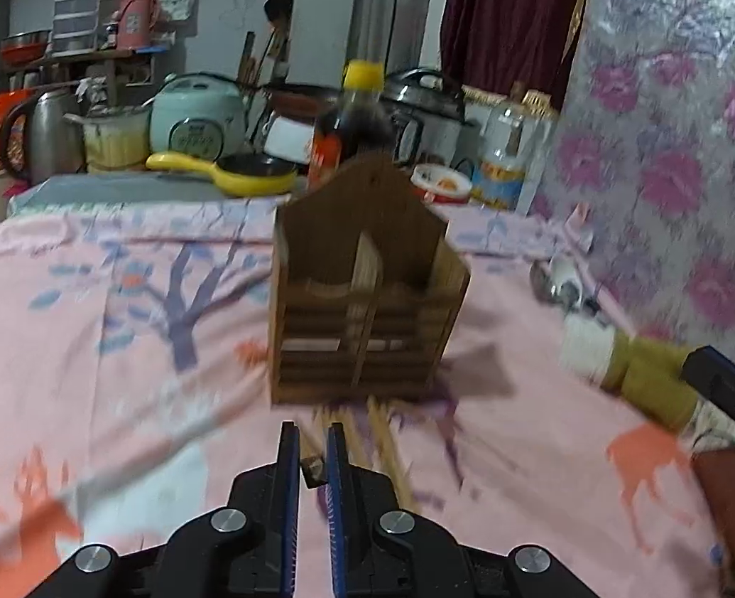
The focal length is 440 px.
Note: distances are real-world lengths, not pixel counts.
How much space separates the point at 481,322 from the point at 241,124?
2.237 feet

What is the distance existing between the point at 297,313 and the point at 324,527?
6.02 inches

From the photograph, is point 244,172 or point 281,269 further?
point 244,172

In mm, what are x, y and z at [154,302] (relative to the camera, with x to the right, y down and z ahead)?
(-228, 2, 431)

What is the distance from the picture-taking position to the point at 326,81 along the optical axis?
7.034 feet

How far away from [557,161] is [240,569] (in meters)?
0.898

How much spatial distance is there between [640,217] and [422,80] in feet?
2.154

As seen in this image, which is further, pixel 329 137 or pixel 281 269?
pixel 329 137

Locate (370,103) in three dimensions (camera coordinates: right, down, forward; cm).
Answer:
(0.6, -17.0, 35.5)

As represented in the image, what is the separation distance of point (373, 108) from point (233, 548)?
1.185ft

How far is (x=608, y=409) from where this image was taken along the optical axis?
16.32 inches

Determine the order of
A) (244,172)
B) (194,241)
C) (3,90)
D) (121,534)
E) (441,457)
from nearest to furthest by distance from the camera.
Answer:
(121,534) → (441,457) → (194,241) → (244,172) → (3,90)

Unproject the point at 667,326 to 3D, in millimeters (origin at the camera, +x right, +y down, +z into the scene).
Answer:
(484, 34, 581)

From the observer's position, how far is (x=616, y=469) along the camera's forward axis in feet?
1.158

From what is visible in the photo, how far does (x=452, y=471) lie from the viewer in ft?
1.076

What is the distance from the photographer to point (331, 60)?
2.086 m

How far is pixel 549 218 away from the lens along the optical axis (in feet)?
2.776

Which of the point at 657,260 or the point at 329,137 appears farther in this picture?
the point at 657,260

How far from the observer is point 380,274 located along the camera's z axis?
1.027ft

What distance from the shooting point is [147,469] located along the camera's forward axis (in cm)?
26.7

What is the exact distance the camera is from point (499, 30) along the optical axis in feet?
2.986

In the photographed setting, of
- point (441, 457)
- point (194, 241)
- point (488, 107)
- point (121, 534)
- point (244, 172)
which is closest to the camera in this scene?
point (121, 534)

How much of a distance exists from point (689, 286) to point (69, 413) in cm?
78.5
